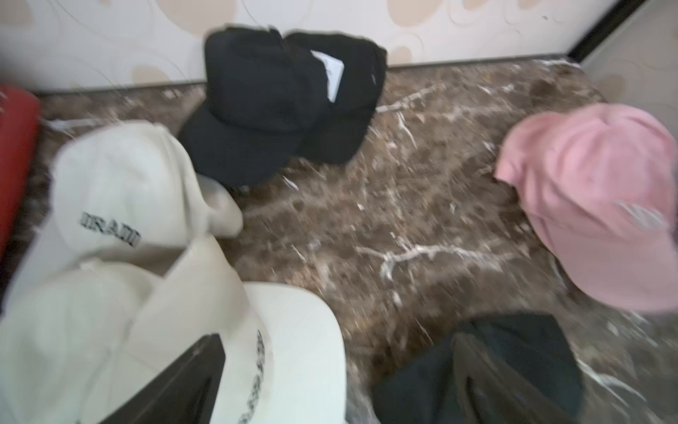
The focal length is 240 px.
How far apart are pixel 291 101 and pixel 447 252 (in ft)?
0.90

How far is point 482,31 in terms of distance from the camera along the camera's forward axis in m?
0.46

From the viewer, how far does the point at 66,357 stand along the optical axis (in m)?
0.18

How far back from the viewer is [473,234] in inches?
13.05

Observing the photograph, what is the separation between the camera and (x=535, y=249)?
331mm

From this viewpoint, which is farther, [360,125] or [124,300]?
[360,125]

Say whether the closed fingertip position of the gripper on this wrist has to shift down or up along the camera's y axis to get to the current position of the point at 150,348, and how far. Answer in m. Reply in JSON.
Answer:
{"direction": "down", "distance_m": 0.036}

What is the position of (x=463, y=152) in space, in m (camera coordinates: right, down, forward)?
(0.206, -0.089, 0.383)

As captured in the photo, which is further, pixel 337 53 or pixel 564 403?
pixel 337 53

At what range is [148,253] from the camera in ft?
0.83

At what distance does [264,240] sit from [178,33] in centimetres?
32.1

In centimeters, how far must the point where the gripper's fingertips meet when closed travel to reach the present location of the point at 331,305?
19.4

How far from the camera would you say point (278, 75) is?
0.28 m

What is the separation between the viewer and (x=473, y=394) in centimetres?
8.3

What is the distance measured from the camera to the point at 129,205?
9.79 inches

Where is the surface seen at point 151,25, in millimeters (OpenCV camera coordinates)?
(-262, -247, 336)

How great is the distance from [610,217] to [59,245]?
2.068ft

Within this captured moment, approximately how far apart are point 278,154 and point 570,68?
0.62m

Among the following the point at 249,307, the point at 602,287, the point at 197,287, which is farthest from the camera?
the point at 602,287

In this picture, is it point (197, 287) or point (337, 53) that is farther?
point (337, 53)

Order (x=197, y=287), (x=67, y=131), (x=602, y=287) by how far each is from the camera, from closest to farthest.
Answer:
(x=197, y=287)
(x=602, y=287)
(x=67, y=131)

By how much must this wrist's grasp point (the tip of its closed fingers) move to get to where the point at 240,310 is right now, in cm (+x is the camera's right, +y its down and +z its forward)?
(-8.0, 2.6, 10.3)

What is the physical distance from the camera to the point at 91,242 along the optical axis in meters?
0.24

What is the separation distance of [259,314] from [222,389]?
0.312ft

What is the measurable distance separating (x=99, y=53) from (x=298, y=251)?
40.5 cm

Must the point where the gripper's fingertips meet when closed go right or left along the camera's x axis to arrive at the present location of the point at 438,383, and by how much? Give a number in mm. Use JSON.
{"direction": "right", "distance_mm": 84}

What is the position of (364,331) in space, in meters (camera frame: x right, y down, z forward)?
(0.033, 0.130, 0.274)
